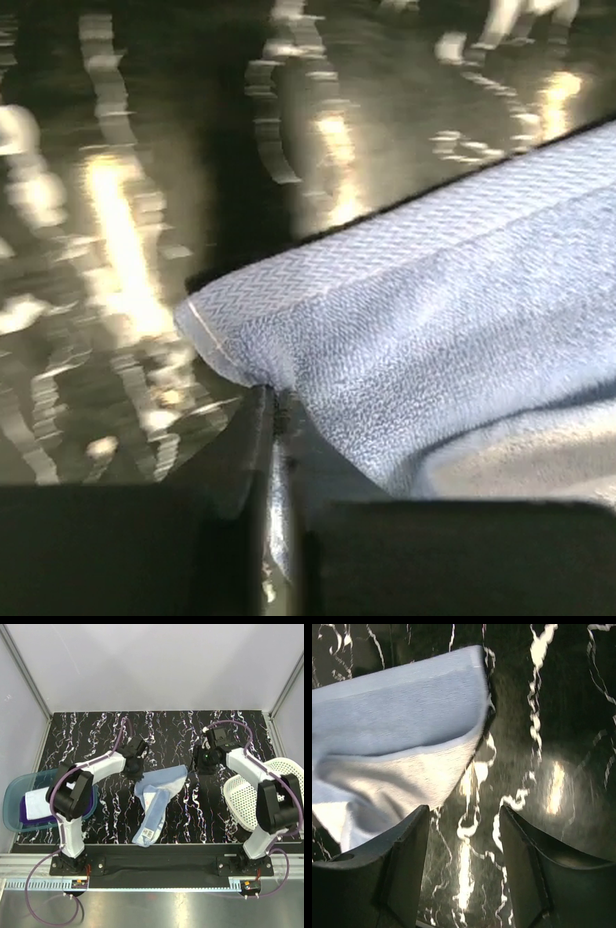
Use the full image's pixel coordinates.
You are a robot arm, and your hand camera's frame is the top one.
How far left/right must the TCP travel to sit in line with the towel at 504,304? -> right 6.3 centimeters
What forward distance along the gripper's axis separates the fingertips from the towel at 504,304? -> ~2.3 centimeters
